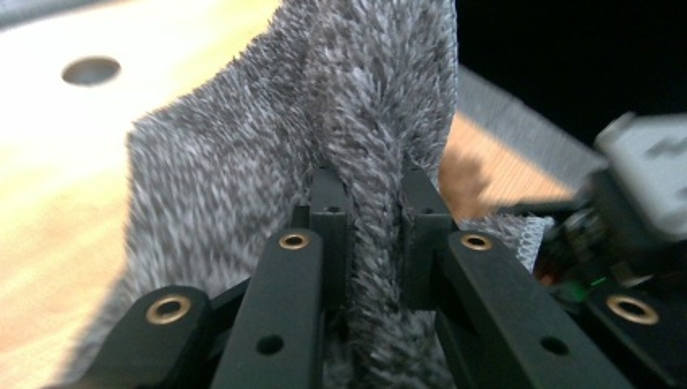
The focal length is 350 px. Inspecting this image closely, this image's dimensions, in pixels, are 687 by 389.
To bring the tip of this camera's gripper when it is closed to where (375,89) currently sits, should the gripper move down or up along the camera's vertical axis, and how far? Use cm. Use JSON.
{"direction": "up", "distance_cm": 2.5}

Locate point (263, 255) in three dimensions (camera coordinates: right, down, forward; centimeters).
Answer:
(-1.7, 1.2, 7.2)

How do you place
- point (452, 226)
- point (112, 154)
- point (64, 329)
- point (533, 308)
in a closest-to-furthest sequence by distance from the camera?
point (533, 308), point (452, 226), point (64, 329), point (112, 154)

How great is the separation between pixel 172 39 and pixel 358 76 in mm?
351

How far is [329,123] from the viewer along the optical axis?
9.9cm

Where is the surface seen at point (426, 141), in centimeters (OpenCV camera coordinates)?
(2.9, -1.9, 12.4)

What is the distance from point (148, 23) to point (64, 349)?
0.328 meters

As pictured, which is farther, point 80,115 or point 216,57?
point 216,57

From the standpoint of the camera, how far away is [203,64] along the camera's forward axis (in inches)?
14.05

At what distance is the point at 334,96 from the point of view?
0.327 ft

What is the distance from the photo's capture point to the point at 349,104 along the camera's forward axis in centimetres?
9.9

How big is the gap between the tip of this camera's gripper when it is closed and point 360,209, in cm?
1.6

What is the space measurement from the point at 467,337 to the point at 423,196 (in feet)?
0.118

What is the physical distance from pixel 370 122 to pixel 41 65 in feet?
1.205

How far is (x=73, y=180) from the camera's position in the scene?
0.262 meters

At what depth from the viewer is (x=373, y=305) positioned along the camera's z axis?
0.302 ft

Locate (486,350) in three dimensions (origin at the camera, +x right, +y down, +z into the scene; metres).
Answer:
(0.024, 0.026, 0.058)

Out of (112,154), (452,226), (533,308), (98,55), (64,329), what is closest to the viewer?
(533,308)

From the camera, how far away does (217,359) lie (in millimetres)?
63

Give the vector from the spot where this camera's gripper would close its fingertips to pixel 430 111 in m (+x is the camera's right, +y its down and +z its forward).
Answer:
(0.025, -0.024, 0.013)

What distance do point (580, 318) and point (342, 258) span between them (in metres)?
0.049

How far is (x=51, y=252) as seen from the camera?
0.232 m

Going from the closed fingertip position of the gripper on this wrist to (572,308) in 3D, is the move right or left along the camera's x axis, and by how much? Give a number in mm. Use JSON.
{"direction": "right", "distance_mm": 38}

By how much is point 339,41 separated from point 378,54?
12 mm

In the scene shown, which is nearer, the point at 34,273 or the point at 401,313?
the point at 401,313

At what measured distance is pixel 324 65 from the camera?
0.102 meters
